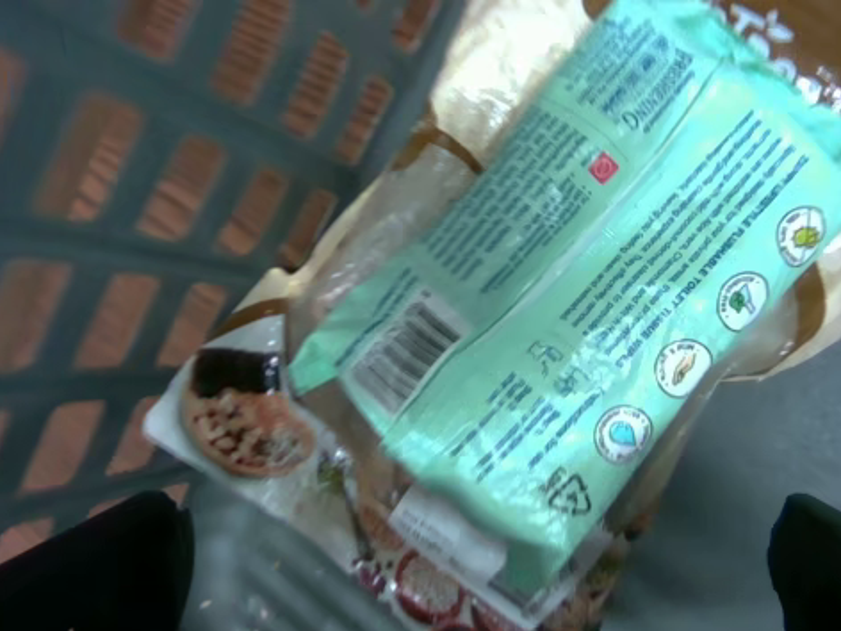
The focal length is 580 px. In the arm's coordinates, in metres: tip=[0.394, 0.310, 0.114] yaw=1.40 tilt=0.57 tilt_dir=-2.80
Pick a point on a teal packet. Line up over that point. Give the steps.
Teal packet: at (521, 348)
Going straight down, the gripper lands at: (502, 480)
Error right in the image ≈ 0.004 m
Error up in the image ≈ 0.029 m
Image right, in the arm's axes = (cos(yaw), sin(yaw)) = (cos(1.40), sin(1.40)) = (0.170, 0.985)
Image up, in the arm's axes = (-sin(yaw), cos(yaw)) = (-0.985, 0.170)
Move = error right × image right + error up × image up = 0.004 × (0.170, 0.985) + 0.029 × (-0.985, 0.170) = (-0.028, 0.009) m
Target = tip + move = (0.394, 0.310) + (-0.028, 0.009) = (0.366, 0.319) m
Length of the move = √((-0.028)² + 0.009²) = 0.029 m
Lined up already (within 0.02 m)? 0.029 ≥ 0.02, so no
